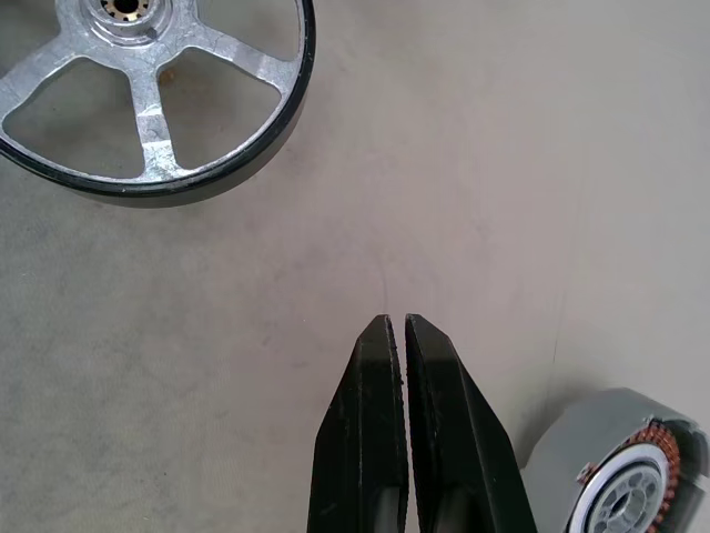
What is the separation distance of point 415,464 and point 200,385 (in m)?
0.087

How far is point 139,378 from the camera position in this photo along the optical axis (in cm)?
13.4

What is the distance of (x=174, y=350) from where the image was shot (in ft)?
0.452

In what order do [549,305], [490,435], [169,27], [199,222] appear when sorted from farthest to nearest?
[549,305] → [199,222] → [169,27] → [490,435]

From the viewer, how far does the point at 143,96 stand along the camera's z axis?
4.13 inches

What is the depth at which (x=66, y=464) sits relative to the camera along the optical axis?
127 mm

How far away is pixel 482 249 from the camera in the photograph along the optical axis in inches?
7.26

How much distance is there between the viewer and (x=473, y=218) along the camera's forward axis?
0.182 metres

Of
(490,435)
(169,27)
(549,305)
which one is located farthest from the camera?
(549,305)

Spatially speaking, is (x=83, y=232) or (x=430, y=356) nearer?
(x=430, y=356)

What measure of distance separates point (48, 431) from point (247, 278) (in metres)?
0.073

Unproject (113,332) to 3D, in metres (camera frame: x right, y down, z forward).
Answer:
(-0.072, 0.021, 0.131)

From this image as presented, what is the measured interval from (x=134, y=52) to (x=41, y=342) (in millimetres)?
85

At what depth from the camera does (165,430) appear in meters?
0.138

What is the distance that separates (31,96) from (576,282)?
22.0 centimetres

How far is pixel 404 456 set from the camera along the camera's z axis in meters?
0.064

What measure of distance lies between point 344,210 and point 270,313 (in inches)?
1.78

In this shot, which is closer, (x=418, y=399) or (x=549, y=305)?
(x=418, y=399)

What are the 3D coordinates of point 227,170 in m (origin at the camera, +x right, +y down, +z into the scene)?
(-0.027, -0.021, 0.096)

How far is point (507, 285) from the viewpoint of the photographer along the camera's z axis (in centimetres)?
19.1

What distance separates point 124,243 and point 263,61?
0.223ft

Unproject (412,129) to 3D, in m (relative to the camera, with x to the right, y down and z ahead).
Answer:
(0.024, -0.052, 0.169)

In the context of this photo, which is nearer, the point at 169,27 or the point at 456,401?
the point at 456,401
